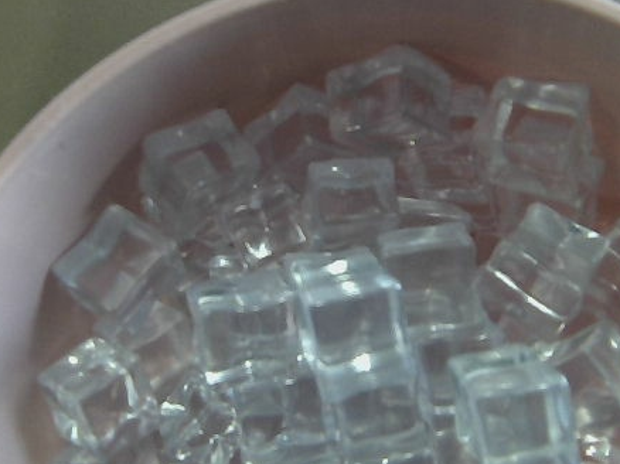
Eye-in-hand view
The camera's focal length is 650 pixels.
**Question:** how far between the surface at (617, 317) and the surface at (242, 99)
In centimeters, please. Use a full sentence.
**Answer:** In the real scene, the surface at (617, 317) and the surface at (242, 99) are separated by 11.2 cm, point to point.

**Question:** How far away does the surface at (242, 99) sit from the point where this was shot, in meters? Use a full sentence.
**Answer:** From where the picture was taken, the surface at (242, 99) is about 0.166 m away.

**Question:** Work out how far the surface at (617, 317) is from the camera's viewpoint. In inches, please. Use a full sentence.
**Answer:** From the viewpoint of this photo, the surface at (617, 317) is 6.9 in away.

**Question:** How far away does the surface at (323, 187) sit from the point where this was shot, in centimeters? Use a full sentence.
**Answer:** The surface at (323, 187) lies at roughly 17.2 cm from the camera.

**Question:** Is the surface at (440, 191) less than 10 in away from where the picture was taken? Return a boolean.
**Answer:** true

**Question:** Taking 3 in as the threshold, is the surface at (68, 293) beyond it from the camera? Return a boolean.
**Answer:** true

